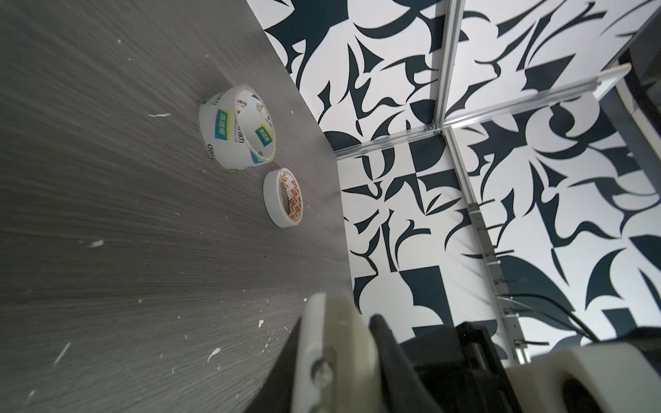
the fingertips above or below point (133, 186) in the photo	below
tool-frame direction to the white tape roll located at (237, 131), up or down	up
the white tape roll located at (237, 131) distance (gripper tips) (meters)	0.221
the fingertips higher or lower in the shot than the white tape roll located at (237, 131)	lower
